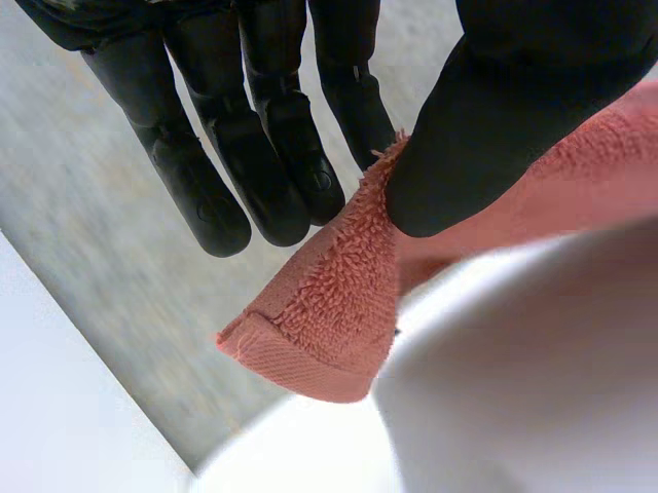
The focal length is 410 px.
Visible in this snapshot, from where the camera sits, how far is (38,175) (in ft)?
1.910

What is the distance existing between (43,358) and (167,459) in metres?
0.218

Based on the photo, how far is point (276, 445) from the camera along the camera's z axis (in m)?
0.507

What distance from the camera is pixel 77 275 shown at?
0.591 meters

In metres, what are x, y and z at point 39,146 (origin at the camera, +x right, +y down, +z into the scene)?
(-0.422, -0.151, 0.581)

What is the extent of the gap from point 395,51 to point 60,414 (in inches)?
26.16

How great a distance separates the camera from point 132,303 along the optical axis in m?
0.600

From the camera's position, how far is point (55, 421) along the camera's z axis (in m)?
0.430

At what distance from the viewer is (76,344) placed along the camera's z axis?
21.80 inches

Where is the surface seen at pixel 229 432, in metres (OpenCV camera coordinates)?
(-0.154, 0.282, 0.618)

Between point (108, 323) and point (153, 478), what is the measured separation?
0.227 meters

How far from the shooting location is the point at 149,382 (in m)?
0.605

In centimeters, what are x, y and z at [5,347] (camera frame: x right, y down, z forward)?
(-34.9, 10.5, 43.0)

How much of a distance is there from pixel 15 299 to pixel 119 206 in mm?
177

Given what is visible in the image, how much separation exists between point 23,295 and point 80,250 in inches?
3.82

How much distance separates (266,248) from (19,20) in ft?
1.564

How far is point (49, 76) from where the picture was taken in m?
0.579

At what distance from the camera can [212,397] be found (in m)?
0.615
